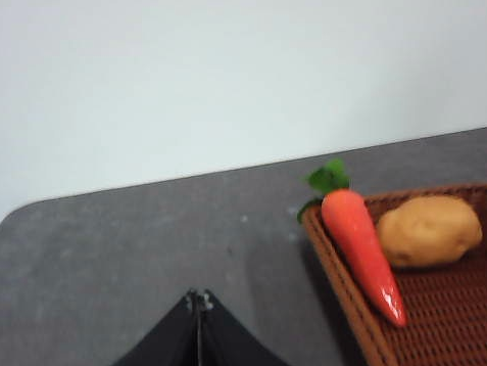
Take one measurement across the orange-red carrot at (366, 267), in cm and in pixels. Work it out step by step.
Actual size ≈ 12.7 cm
Opposite edges: (335, 190), (387, 319)
Size in pixels = √((387 - 335)² + (319 - 190)²) = 139 px
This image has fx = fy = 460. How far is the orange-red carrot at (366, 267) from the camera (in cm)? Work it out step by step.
Depth = focal length · actual size / size in pixels = 460 · 12.7 / 139 = 42.0 cm
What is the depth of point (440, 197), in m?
0.42
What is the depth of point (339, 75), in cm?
70.7
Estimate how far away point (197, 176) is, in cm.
76.0
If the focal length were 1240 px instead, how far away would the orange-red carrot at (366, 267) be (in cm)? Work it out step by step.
Depth = focal length · actual size / size in pixels = 1240 · 12.7 / 139 = 113.3 cm
